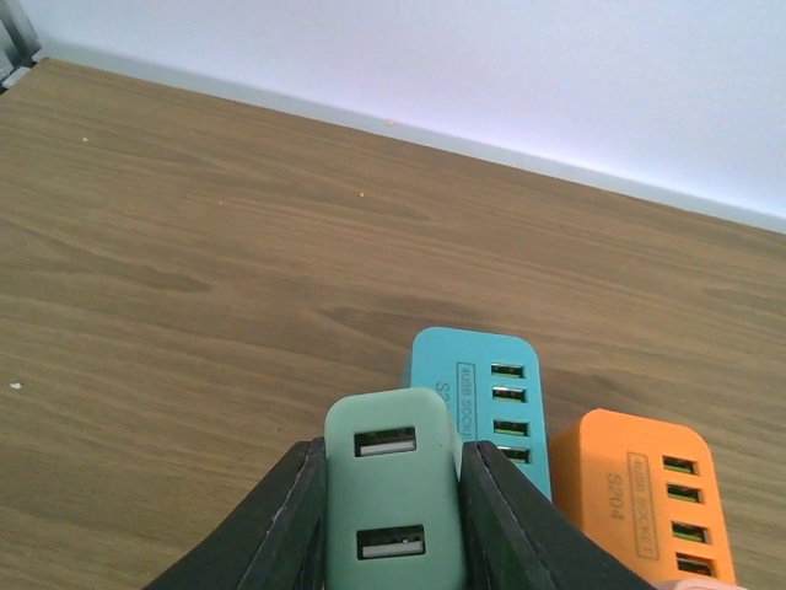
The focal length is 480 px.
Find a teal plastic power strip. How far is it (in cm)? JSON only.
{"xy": [445, 359], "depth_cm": 17.8}
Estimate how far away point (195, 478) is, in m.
0.174
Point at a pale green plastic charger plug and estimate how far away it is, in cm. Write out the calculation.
Position in the image: (393, 497)
Edge pixels: (327, 488), (457, 488)
Size in pixels = 457 − 327 = 130 px
Actual size ≈ 2.4 cm
Distance = focal length × actual size ÷ size in pixels = 480 × 2.4 ÷ 130 = 8.9 cm
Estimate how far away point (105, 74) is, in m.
0.287
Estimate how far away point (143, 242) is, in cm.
22.6
